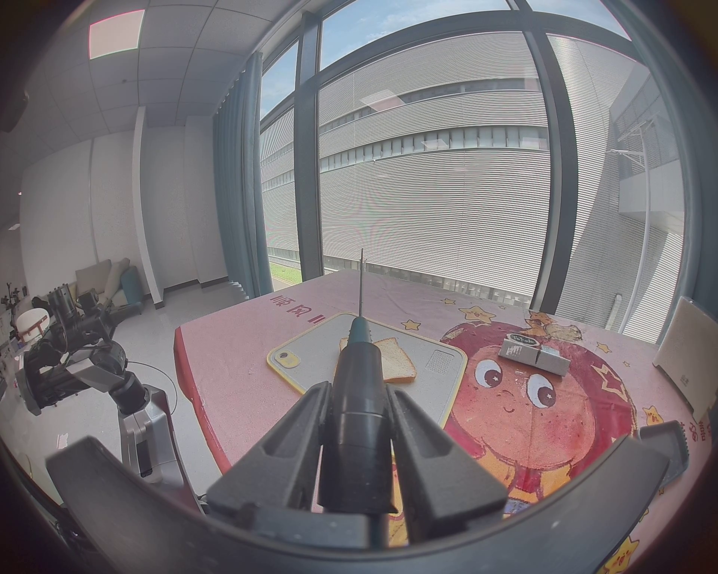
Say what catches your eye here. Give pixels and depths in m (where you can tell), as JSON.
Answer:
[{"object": "bread", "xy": [389, 360], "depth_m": 0.254}, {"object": "knife handle", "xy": [360, 419]}]

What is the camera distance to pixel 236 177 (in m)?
1.45

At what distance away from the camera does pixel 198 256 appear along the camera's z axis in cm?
242.2

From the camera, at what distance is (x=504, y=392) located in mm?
199

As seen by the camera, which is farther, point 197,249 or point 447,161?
point 197,249

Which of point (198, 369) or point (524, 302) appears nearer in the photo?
point (198, 369)

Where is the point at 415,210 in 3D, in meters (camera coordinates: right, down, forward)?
(0.290, -0.385, 0.945)

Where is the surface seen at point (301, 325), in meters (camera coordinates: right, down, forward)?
(-0.115, 0.080, 0.377)

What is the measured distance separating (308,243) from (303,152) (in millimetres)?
648

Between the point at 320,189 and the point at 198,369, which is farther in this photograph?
the point at 320,189

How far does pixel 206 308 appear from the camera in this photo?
6.456 feet

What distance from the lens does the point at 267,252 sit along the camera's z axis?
5.524ft

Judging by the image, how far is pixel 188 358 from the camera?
257mm

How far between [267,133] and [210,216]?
5.403 feet

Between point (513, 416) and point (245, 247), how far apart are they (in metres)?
2.07

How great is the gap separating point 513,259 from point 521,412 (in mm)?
775

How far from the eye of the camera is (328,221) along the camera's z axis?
54.28 inches

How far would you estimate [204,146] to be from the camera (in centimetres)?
192.2
